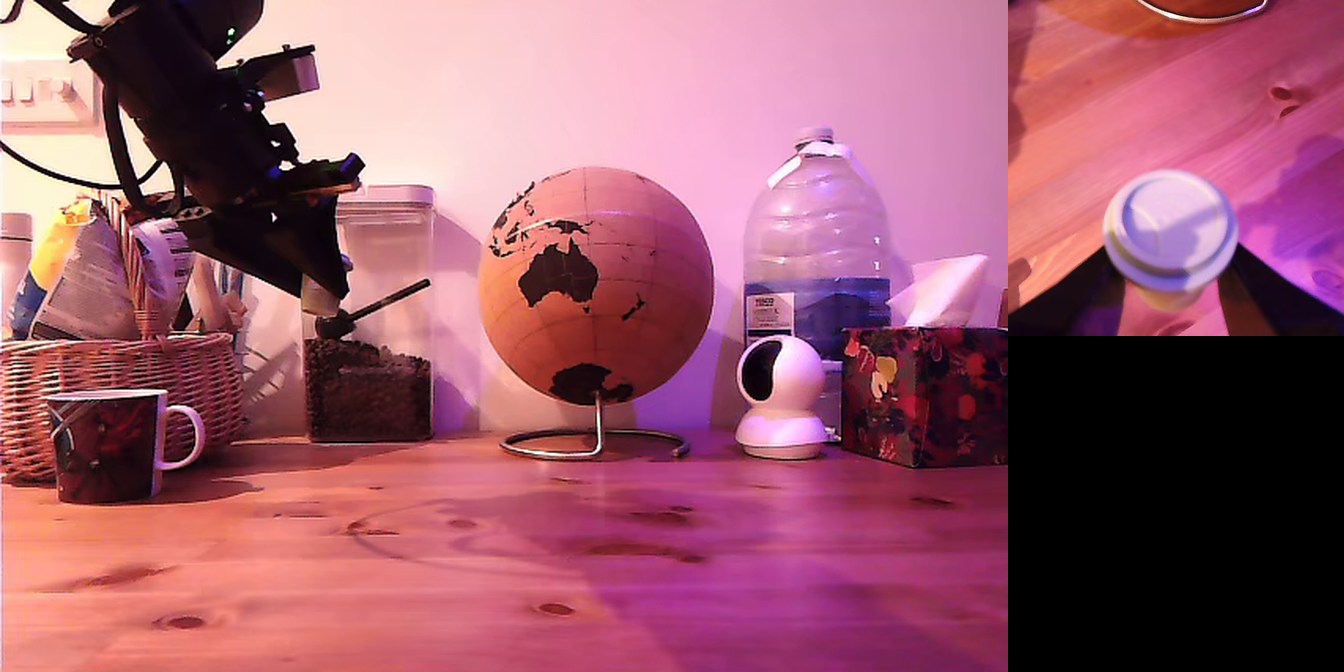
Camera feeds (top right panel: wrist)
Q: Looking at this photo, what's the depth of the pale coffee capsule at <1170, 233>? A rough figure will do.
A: 0.09 m
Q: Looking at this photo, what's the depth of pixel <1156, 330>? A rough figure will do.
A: 0.27 m
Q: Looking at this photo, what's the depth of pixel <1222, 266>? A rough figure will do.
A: 0.09 m
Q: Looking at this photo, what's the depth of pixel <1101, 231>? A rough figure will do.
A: 0.29 m
